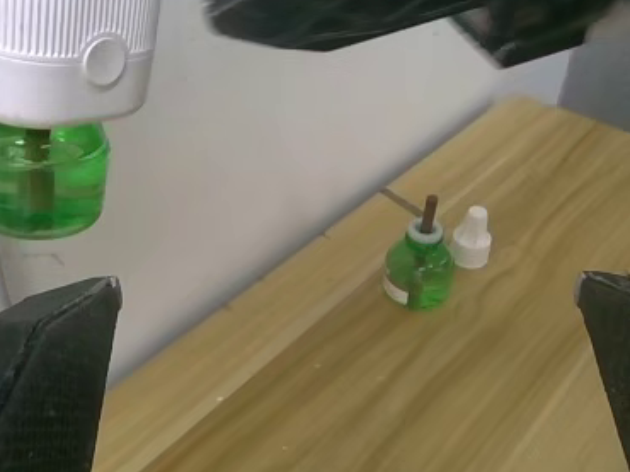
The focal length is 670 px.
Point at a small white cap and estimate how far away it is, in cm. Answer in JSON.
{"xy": [472, 241], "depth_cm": 46.1}
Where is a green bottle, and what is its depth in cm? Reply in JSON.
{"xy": [33, 184], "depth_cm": 17.0}
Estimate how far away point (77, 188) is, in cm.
17.7
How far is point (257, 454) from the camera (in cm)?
37.0
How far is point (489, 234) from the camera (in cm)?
46.8
